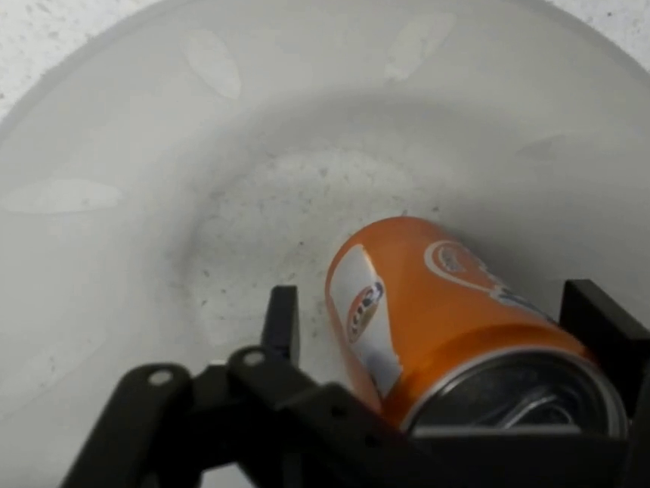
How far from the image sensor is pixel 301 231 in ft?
0.685

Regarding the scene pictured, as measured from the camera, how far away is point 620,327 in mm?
132

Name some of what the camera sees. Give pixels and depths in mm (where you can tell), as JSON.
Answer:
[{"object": "can", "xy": [422, 292], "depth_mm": 154}, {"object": "bowl wall", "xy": [66, 276]}]

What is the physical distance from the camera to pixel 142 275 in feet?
0.652

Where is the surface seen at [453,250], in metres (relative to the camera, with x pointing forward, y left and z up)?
(0.179, -0.042, -0.002)

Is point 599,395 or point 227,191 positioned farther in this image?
point 227,191

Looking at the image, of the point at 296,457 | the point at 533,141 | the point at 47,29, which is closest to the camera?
the point at 296,457

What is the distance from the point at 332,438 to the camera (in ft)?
0.286

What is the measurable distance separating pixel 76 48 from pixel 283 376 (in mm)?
137

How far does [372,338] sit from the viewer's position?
0.153m

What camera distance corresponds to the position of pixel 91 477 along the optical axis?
0.086 metres

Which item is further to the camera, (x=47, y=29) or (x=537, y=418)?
(x=47, y=29)

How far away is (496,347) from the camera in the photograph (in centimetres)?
12.7

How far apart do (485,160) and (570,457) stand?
0.134 metres

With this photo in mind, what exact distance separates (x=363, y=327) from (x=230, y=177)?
76 millimetres

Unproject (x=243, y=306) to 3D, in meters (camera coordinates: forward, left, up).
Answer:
(0.216, 0.032, -0.024)

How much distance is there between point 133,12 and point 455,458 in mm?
166

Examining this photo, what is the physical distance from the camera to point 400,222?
0.201m
